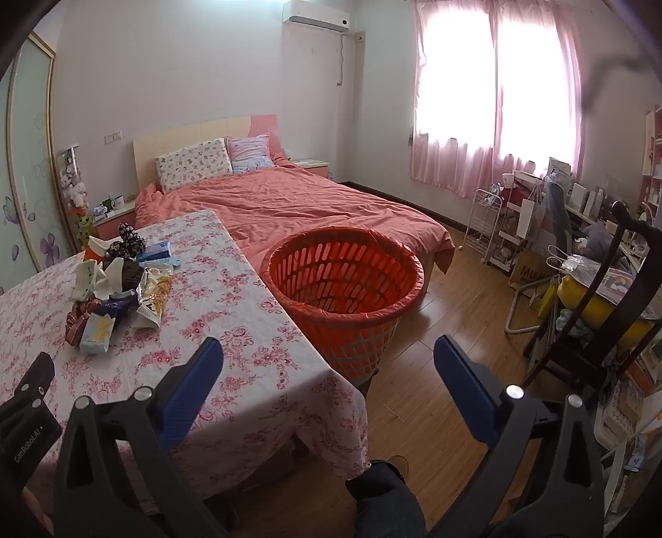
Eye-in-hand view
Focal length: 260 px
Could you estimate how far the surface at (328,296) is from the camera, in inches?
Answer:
About 24.2 in
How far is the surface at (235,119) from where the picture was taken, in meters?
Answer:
About 2.041 m
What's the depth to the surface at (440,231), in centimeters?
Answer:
About 122.8 cm
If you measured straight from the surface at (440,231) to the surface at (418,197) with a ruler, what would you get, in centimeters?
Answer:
About 159.7 cm
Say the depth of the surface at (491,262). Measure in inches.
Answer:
About 70.6 in
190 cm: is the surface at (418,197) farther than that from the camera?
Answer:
Yes
